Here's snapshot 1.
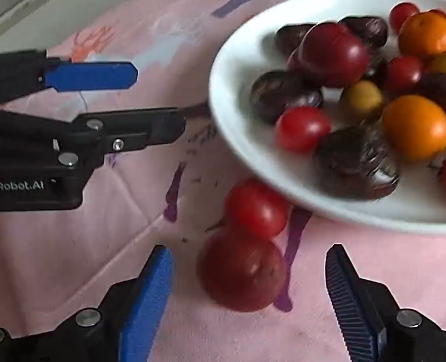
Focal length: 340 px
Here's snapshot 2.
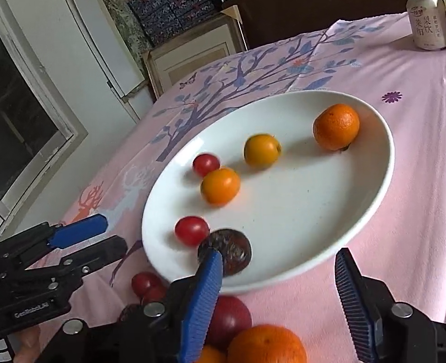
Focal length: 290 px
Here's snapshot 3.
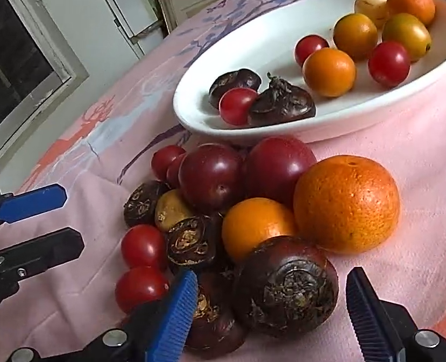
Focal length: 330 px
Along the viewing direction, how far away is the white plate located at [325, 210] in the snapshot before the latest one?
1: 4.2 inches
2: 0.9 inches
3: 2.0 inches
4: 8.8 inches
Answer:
4: 8.8 inches
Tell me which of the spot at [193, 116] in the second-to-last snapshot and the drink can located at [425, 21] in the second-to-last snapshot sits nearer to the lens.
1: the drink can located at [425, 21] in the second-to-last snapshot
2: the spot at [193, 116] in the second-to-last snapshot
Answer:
1: the drink can located at [425, 21] in the second-to-last snapshot
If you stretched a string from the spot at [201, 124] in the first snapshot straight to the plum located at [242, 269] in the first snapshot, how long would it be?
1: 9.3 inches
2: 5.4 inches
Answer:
2: 5.4 inches
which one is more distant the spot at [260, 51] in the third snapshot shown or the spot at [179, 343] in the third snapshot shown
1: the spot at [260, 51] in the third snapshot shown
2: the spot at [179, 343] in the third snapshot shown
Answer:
1: the spot at [260, 51] in the third snapshot shown
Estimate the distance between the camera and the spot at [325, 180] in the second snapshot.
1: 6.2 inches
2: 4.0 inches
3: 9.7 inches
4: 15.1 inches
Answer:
3: 9.7 inches
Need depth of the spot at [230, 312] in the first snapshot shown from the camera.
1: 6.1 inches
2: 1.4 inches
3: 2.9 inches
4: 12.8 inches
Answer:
1: 6.1 inches
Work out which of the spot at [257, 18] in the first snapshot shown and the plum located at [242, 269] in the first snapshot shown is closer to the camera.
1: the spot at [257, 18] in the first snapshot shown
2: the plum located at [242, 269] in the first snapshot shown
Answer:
2: the plum located at [242, 269] in the first snapshot shown
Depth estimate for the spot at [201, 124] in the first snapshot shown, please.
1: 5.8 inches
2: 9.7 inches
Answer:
2: 9.7 inches
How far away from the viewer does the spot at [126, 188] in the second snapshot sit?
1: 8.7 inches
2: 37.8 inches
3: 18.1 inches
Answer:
3: 18.1 inches
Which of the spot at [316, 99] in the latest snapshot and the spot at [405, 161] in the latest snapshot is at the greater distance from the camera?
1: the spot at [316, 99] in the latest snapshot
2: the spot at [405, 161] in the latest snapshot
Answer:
1: the spot at [316, 99] in the latest snapshot
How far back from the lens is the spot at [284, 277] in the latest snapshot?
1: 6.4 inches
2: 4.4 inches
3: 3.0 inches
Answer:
2: 4.4 inches
